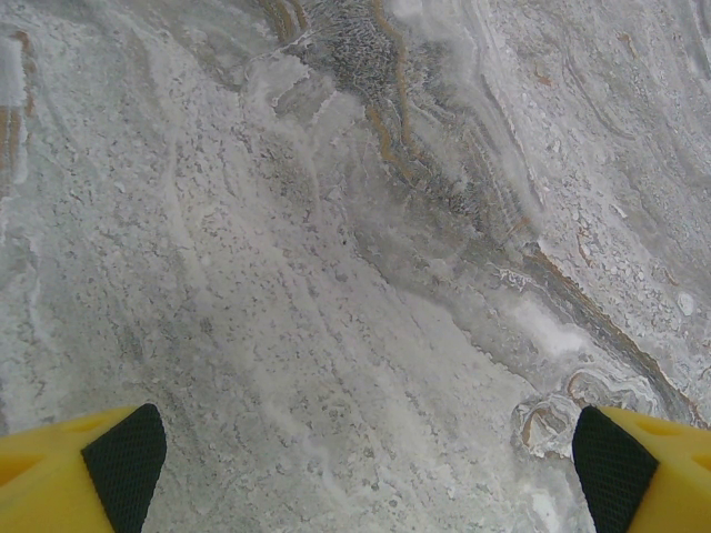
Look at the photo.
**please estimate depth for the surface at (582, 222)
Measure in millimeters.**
182 mm

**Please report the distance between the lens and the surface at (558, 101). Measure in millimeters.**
187 mm

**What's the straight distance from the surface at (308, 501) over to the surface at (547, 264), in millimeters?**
121 mm

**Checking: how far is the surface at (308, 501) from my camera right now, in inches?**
5.0 in

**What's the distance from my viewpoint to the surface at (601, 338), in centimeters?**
17.6 cm

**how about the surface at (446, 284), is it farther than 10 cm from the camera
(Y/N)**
Y

